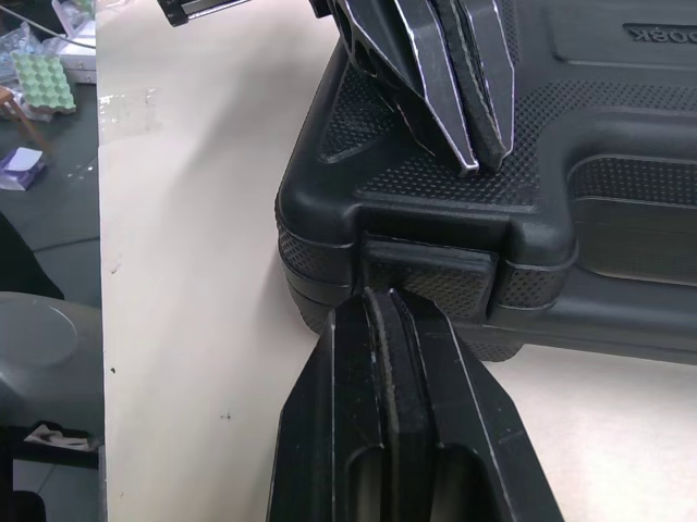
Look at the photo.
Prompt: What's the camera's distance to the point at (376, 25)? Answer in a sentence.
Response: The camera is separated from the point at (376, 25) by 95 millimetres.

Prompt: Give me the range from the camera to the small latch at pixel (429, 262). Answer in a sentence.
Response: As far as I can tell, the small latch at pixel (429, 262) is 91 millimetres from the camera.

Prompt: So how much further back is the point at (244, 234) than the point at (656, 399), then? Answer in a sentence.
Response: The distance from the camera to the point at (244, 234) minus the distance to the point at (656, 399) comes out to 46 millimetres.

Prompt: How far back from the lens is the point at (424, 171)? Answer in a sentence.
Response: In camera coordinates, the point at (424, 171) has a depth of 95 millimetres.

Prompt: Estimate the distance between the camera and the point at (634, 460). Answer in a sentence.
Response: From the lens, the point at (634, 460) is about 110 millimetres away.

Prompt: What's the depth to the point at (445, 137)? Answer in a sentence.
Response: The z-distance from the camera to the point at (445, 137) is 95 millimetres.

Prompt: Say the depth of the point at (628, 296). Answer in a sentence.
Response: From where the picture was taken, the point at (628, 296) is about 96 millimetres away.

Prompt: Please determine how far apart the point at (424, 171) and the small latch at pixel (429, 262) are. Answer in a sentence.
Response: Measured in 3D, the distance from the point at (424, 171) to the small latch at pixel (429, 262) is 21 millimetres.

